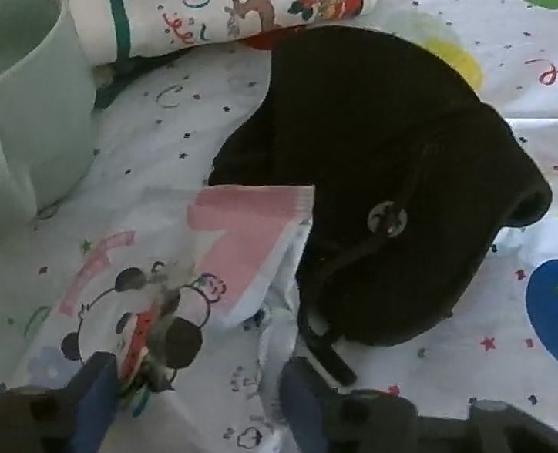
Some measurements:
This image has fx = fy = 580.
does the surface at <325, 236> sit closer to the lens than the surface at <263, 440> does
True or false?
false
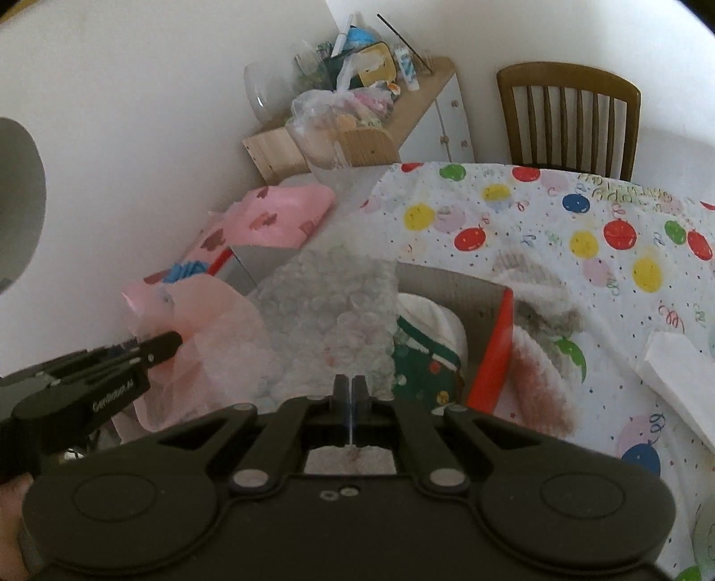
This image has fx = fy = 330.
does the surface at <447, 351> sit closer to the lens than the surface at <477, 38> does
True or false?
true
